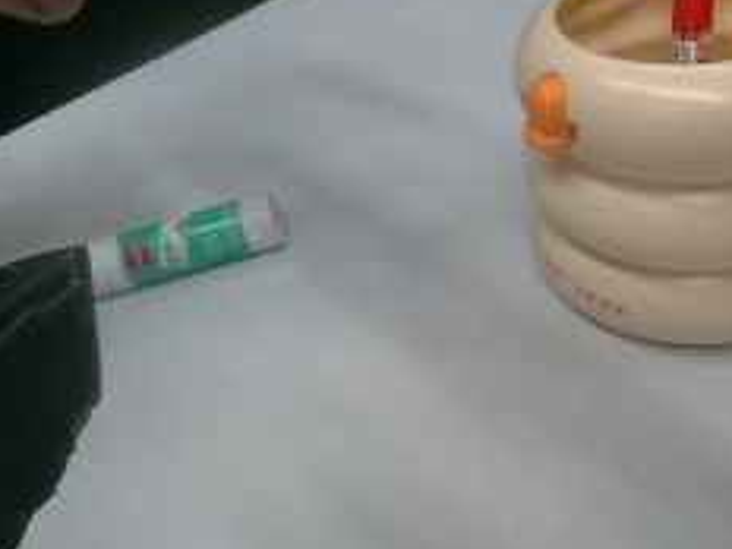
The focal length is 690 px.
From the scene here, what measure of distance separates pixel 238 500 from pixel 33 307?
16.3 cm

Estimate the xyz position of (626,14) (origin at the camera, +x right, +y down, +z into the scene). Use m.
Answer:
(0.090, -0.091, 0.234)

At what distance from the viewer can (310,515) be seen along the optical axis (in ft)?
0.702

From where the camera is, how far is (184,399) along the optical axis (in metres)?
0.260

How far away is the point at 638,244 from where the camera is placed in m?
0.194

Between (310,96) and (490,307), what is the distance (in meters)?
0.214

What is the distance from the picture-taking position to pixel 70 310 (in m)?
0.083

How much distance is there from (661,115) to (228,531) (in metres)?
0.173

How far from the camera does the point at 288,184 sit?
34.9cm

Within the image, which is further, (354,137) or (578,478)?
(354,137)

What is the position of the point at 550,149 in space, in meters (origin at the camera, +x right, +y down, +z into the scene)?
(0.052, -0.035, 0.192)

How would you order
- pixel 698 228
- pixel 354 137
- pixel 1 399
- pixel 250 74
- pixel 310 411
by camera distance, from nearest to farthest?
pixel 1 399, pixel 698 228, pixel 310 411, pixel 354 137, pixel 250 74

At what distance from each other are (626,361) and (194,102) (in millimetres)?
328

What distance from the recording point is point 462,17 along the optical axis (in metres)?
0.444

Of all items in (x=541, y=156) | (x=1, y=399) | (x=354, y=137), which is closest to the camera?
(x=1, y=399)

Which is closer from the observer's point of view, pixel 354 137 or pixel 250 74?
pixel 354 137

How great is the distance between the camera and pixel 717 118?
0.537ft

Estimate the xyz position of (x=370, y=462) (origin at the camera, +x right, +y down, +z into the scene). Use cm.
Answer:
(0.1, 5.9, 22.2)

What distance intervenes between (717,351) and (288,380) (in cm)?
14.5

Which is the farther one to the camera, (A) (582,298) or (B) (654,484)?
(A) (582,298)

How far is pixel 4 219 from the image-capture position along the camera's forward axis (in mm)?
392

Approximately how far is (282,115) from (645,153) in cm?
26.8

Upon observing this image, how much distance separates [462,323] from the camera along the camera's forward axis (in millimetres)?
254
